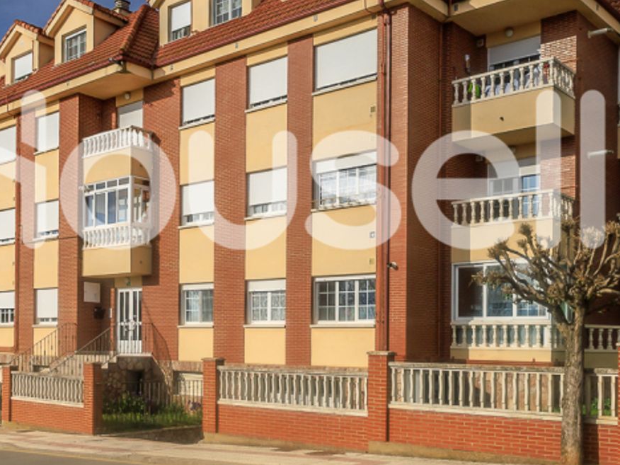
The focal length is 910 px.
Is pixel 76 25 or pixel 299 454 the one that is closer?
pixel 299 454

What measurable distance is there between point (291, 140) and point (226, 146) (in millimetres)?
2265

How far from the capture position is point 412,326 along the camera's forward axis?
19.7 metres

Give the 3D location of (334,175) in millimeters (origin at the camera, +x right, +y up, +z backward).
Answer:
(567, 1349, -21588)

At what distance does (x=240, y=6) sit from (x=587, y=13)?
31.0 ft

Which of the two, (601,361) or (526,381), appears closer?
(526,381)

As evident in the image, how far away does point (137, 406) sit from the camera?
23.9 meters

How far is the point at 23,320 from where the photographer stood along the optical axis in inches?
1157

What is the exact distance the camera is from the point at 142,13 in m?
28.1

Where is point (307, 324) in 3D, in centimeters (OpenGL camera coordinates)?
(-7, -212, -2152)

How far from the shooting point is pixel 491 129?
20086 millimetres

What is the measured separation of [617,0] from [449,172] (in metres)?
6.23

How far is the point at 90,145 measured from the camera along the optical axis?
88.7 feet

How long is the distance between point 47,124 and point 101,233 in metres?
5.22

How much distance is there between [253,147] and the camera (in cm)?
2324

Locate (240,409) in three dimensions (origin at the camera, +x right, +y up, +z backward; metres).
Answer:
(-1.32, -3.31, -17.42)

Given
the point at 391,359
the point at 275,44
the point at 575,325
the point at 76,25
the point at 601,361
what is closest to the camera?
the point at 575,325

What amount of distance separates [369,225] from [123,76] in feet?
31.3

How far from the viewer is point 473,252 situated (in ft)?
66.4

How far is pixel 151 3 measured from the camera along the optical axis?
27197mm

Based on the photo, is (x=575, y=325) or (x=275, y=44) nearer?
(x=575, y=325)

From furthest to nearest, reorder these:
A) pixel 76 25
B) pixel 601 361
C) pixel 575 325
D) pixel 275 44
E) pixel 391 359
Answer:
pixel 76 25
pixel 275 44
pixel 601 361
pixel 391 359
pixel 575 325

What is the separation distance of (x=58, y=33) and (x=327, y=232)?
47.2ft
